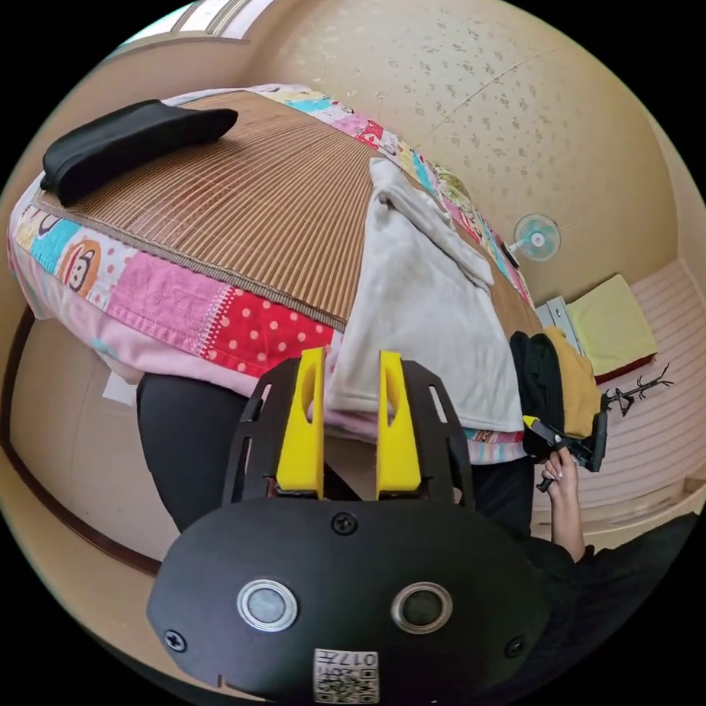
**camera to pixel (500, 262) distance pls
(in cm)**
Roughly 133.8 centimeters.

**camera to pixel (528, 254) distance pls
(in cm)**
Roughly 158.3 centimeters.

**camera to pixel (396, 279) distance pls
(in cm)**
Roughly 40.3 centimeters.

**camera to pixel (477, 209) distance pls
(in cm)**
Roughly 166.3 centimeters.

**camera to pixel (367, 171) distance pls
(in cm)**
Roughly 62.0 centimeters.

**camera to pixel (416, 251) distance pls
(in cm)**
Roughly 48.9 centimeters.

